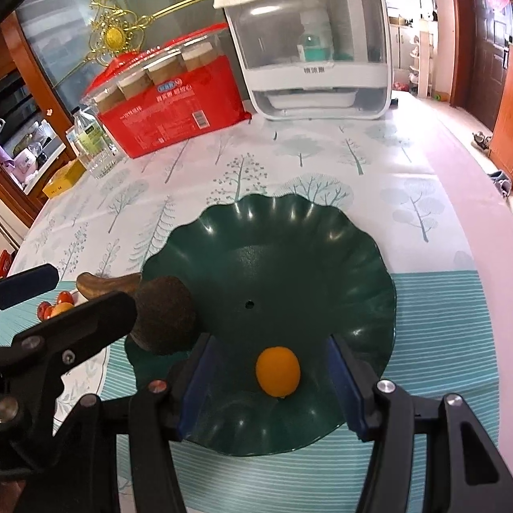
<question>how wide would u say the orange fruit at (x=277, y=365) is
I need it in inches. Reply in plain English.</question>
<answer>The width of the orange fruit at (x=277, y=365) is 1.2 in.</answer>
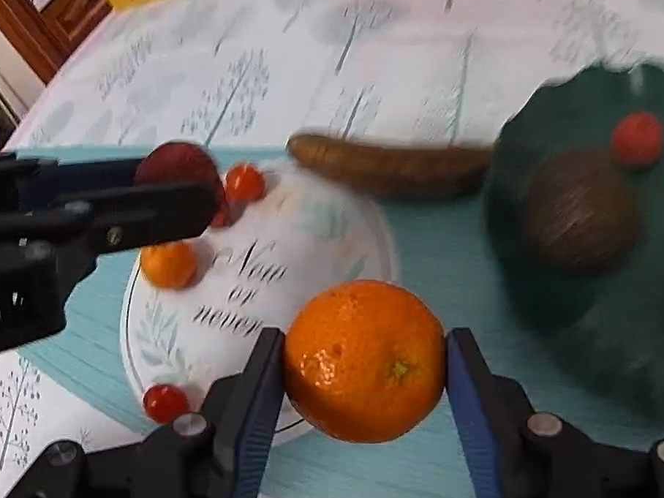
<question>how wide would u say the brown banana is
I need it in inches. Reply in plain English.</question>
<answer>The width of the brown banana is 1.2 in.</answer>
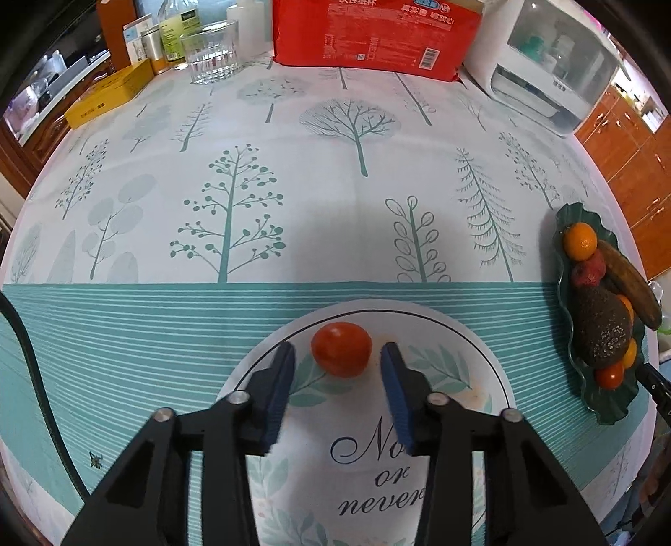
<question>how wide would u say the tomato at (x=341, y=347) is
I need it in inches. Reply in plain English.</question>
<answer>The width of the tomato at (x=341, y=347) is 1.2 in.</answer>
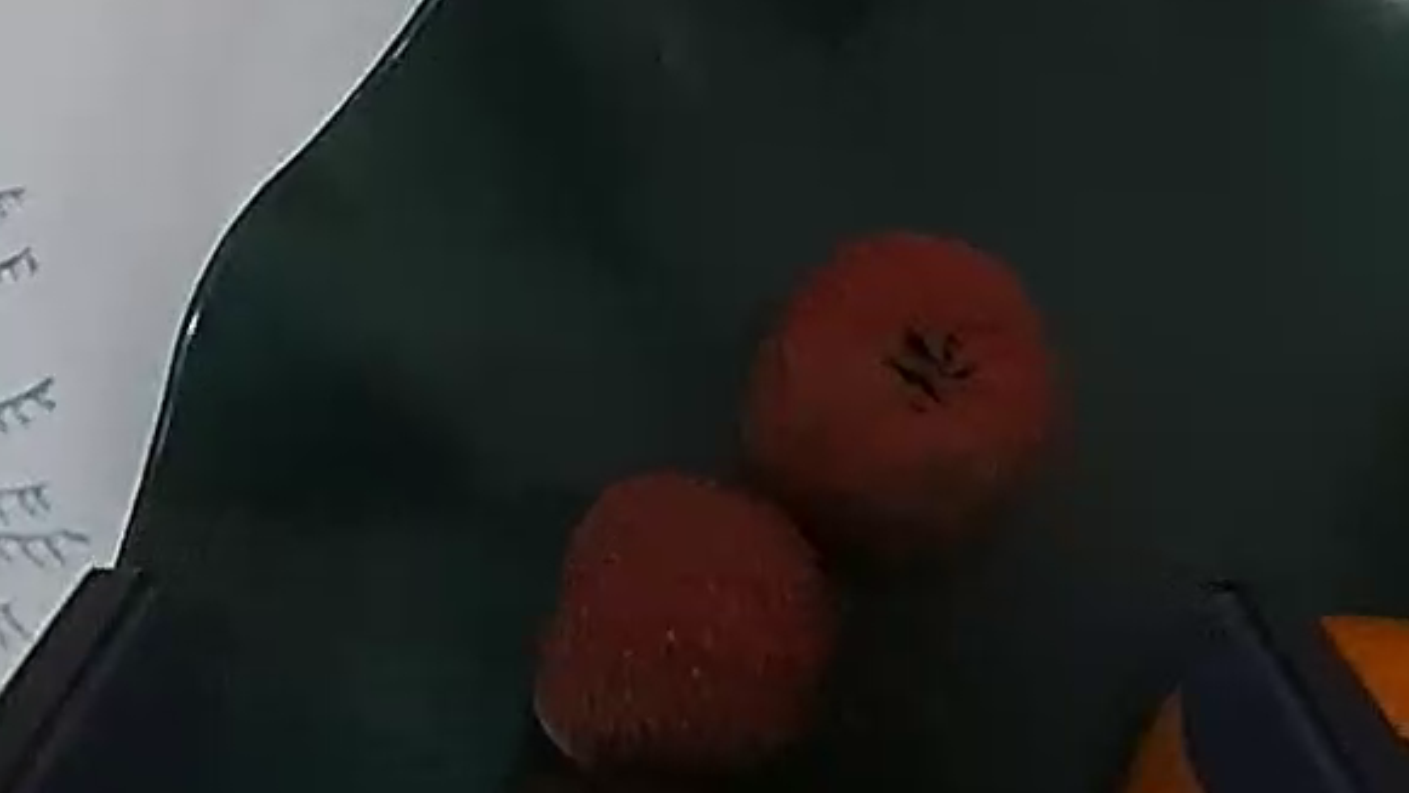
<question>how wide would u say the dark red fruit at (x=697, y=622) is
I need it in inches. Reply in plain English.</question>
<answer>The width of the dark red fruit at (x=697, y=622) is 1.0 in.</answer>
